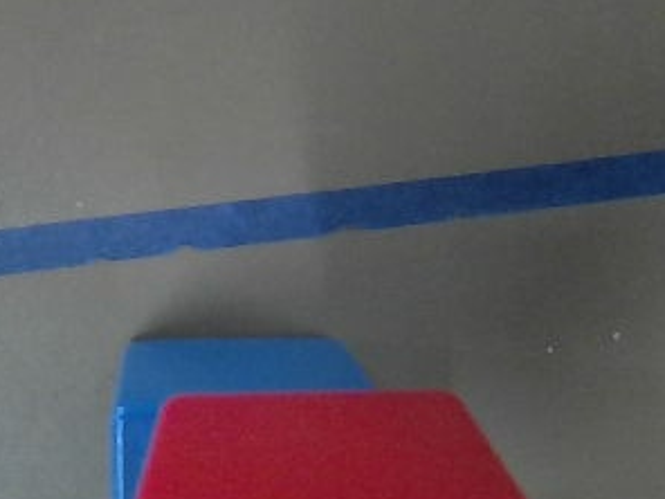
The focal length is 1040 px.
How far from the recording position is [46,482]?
0.229m

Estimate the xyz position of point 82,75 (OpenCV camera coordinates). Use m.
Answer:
(-0.053, -0.037, 0.217)

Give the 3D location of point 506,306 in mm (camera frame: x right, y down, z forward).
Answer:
(39, 13, 238)

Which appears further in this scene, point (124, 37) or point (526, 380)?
point (526, 380)

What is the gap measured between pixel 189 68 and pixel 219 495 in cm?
11.7

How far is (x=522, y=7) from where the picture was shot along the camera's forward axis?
22.9 cm

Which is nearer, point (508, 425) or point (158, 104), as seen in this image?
point (158, 104)

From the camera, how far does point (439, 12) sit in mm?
226

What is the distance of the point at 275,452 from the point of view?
0.142 m

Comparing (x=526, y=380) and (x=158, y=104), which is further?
(x=526, y=380)

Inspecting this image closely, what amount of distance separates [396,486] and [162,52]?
0.122m

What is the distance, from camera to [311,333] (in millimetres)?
233

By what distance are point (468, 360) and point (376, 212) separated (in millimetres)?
40

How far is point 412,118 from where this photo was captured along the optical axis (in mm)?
229

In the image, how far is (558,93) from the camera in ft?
0.763

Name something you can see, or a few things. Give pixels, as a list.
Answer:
- blue block (234,383)

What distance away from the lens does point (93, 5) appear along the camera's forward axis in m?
0.215

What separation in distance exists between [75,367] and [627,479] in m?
0.130
